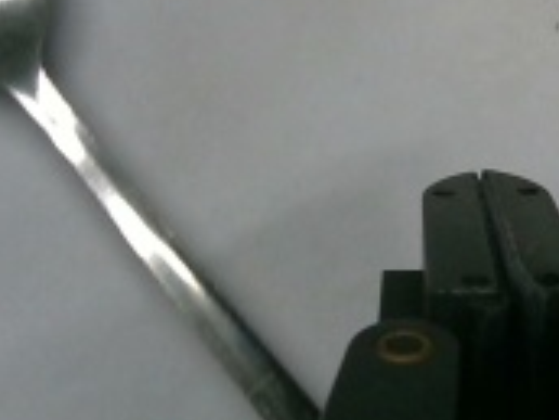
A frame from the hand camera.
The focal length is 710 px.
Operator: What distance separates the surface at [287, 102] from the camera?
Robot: Around 12.8 cm
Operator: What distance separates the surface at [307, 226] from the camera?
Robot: Around 12.2 cm
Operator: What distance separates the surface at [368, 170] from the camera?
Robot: Around 12.4 cm
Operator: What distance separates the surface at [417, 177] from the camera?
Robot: Around 12.3 cm
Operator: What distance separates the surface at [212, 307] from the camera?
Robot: Around 12.1 cm
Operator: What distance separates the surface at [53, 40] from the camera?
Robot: Around 13.3 cm
